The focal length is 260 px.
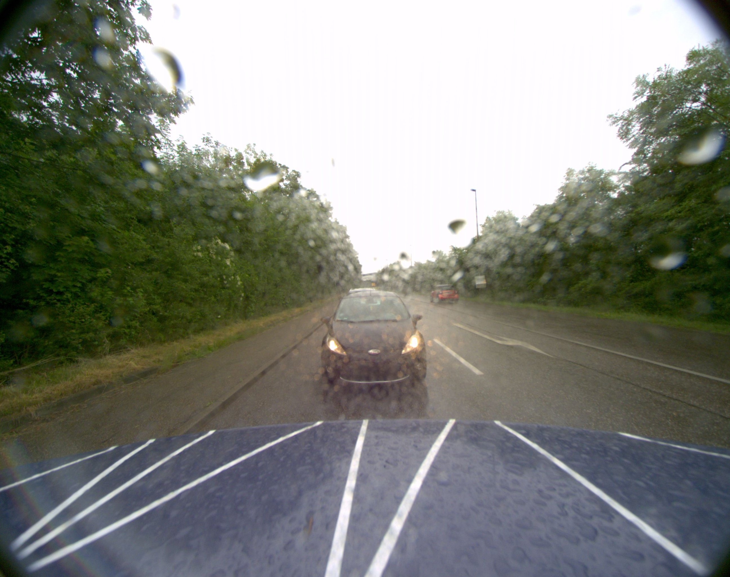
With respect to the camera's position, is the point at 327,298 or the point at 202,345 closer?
the point at 202,345

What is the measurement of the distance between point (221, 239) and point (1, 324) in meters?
7.34

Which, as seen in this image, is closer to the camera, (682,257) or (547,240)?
(682,257)

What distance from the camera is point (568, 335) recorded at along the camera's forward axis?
7.77m

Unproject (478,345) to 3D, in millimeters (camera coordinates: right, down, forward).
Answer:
(2985, 1447, 6857)

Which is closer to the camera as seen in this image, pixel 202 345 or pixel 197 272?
pixel 202 345

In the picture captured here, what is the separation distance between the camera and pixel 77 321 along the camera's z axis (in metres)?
4.57

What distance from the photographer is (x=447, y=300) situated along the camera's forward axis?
1900 centimetres

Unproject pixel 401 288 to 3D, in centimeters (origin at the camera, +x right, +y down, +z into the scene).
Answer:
(877, -65, 6415)

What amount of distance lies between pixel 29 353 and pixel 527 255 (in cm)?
2127

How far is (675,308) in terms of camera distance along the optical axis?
902 cm

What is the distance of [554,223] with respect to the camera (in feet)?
52.5

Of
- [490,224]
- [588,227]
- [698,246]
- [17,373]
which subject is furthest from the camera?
[490,224]

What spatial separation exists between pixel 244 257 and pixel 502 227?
721 inches

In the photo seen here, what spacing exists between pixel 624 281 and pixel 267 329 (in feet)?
52.3

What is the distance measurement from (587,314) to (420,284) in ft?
128

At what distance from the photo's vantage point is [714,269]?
24.7ft

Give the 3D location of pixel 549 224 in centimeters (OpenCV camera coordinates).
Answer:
(1163, -428, 1632)

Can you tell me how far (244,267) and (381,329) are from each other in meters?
8.66

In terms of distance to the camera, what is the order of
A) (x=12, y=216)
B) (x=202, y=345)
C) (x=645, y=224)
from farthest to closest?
(x=645, y=224) > (x=202, y=345) > (x=12, y=216)

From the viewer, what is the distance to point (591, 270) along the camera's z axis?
1364 centimetres

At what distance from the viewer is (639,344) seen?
6353 mm

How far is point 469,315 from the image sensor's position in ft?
43.4
